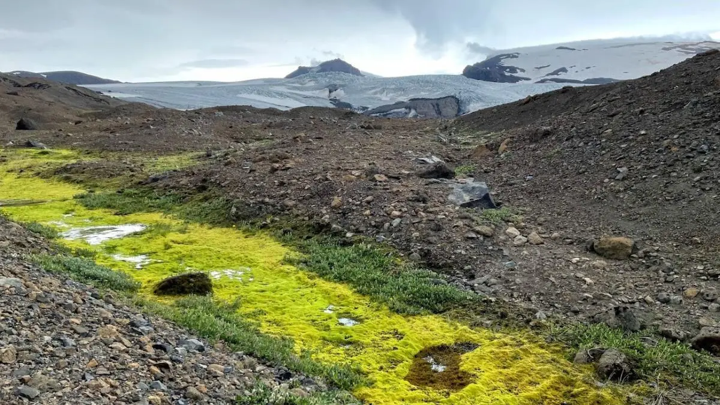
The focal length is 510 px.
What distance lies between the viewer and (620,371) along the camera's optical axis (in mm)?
5262

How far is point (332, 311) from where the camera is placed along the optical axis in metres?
6.97

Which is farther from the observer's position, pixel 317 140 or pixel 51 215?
pixel 317 140

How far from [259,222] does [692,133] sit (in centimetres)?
1001

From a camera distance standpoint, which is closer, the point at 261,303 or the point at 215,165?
the point at 261,303

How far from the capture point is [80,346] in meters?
4.17

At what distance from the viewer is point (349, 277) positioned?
8117 millimetres

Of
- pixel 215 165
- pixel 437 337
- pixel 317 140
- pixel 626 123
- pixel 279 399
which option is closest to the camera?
pixel 279 399

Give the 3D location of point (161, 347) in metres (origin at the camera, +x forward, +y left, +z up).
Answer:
(4.67, 1.84, -1.34)

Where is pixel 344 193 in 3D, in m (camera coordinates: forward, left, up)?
(11.73, 0.37, 0.21)

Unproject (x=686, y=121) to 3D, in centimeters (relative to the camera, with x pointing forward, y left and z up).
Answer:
(1212, -783, 194)

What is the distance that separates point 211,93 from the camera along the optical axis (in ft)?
234

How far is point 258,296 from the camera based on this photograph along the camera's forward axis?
7.38 m

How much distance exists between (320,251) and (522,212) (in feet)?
14.5

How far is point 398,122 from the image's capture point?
3419 cm

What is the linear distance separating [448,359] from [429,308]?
1323 millimetres

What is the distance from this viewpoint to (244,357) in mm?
5102

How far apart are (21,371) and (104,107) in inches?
2677

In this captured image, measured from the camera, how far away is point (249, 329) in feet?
19.8

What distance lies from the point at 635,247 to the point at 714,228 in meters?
1.34

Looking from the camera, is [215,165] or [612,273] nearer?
[612,273]

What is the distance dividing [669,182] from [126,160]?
1875 cm

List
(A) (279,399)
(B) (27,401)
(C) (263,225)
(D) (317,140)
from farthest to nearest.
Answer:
1. (D) (317,140)
2. (C) (263,225)
3. (A) (279,399)
4. (B) (27,401)
